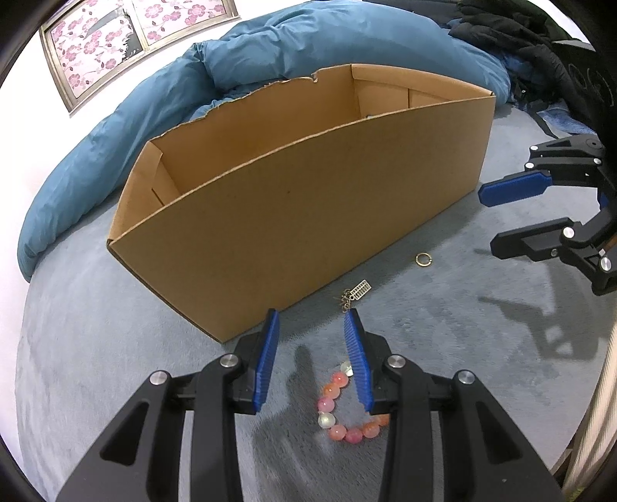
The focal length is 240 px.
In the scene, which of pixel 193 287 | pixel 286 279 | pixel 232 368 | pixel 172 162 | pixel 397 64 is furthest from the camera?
pixel 397 64

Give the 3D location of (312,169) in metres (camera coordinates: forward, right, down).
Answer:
(0.099, 0.002, -0.040)

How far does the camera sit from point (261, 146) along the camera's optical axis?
286 millimetres

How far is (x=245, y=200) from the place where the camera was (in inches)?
3.73

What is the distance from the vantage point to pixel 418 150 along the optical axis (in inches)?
4.79

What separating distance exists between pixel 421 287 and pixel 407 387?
0.11m

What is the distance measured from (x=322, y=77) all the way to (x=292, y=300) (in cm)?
29.1

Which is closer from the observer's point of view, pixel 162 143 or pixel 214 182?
pixel 214 182

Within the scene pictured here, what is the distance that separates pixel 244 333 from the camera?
16.6 cm

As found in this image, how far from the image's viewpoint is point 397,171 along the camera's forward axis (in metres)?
0.13

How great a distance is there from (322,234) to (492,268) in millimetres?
145

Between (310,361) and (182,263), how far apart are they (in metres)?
0.10

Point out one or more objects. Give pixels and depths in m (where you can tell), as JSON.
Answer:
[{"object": "cardboard box", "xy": [309, 216], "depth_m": 0.119}, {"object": "pink beaded bracelet", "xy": [345, 409]}, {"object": "charm", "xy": [357, 292], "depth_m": 0.167}]

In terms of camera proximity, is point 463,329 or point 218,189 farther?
point 463,329

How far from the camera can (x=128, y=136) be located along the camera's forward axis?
0.35 m

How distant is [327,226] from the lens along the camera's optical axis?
13.1 cm

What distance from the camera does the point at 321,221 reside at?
0.13 metres

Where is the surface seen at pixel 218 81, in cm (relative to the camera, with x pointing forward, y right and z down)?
(39.8, -20.4, -40.8)
